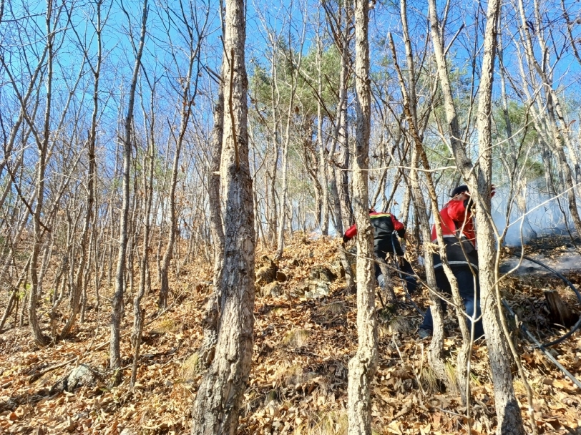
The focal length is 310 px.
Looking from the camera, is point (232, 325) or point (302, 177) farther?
point (302, 177)

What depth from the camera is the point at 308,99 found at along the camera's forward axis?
35.8 feet

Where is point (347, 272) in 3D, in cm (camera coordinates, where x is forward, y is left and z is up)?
(536, -100, -96)

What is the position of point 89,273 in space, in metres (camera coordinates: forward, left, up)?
(8.05, 5.29, -1.48)

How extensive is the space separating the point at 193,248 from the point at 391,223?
11.2 metres

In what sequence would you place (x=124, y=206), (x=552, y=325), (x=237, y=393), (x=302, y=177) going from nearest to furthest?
(x=237, y=393)
(x=552, y=325)
(x=124, y=206)
(x=302, y=177)

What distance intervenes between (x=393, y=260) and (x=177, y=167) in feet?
13.8

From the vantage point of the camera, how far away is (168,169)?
11922 mm

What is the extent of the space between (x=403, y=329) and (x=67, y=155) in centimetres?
884

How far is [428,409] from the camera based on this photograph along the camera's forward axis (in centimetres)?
277

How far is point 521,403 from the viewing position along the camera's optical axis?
2.66 meters

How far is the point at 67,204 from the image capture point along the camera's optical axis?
8383mm

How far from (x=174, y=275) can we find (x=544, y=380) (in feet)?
32.1

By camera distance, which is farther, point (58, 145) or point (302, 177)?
point (302, 177)

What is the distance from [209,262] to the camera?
31.9ft

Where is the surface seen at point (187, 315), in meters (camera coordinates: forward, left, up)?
(6.14, 2.08, -1.98)

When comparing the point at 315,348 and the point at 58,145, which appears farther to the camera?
the point at 58,145

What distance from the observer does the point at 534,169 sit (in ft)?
46.2

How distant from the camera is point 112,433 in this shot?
11.3 feet

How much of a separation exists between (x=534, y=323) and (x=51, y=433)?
593 centimetres

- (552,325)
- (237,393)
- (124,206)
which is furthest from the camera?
(124,206)

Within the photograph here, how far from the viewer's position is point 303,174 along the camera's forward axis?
1541 cm

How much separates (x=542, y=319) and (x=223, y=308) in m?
3.81
